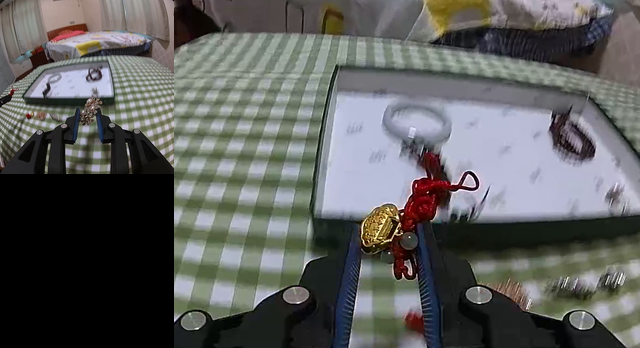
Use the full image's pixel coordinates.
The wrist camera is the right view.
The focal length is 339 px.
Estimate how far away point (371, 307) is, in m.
0.19
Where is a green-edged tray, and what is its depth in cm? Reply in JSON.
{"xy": [489, 224], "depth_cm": 21.0}
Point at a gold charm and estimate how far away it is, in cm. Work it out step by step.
Location: (380, 229)
Edge pixels: (359, 228), (399, 228)
Span in the image = 399 - 359 = 40 px
Physical span ~ 1.5 cm
Depth = focal length * physical span / span in the image = 339 * 1.5 / 40 = 12.7 cm
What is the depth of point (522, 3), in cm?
80.7
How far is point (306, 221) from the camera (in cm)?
23.4
